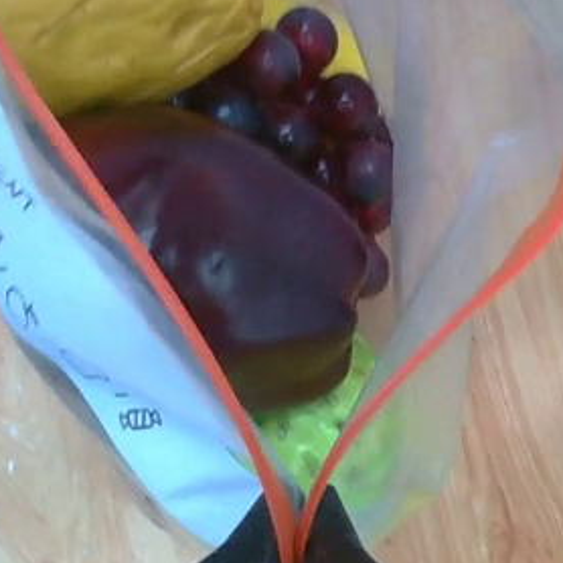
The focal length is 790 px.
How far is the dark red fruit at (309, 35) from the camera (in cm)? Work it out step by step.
True span ≈ 1.8 cm
Edges: (296, 9), (325, 67)
Apparent span = sqrt((325 - 296)^2 + (67 - 9)^2) = 65 px
Depth = focal length * true span / apparent span = 790 * 1.8 / 65 = 21.9 cm
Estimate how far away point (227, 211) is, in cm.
16.6
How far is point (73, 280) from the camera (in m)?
0.14
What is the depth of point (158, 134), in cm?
16.3
